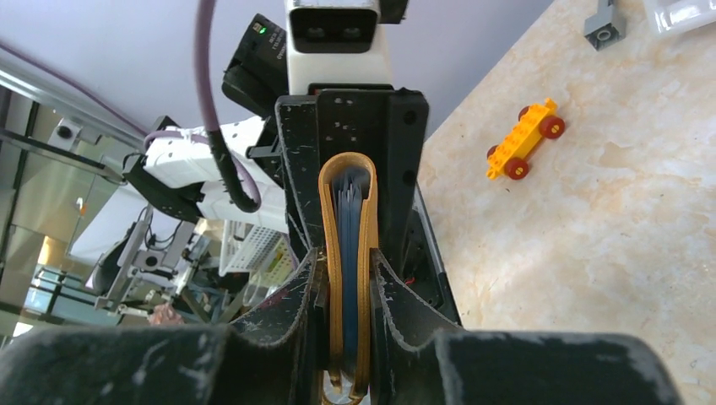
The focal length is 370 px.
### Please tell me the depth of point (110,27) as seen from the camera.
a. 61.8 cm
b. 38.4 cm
a.

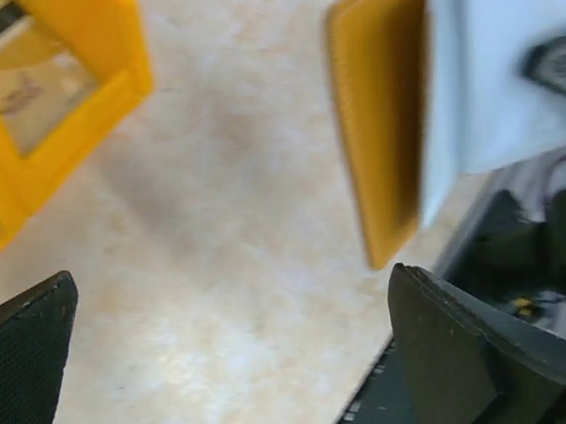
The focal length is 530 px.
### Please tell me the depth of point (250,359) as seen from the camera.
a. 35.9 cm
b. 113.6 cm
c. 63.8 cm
a.

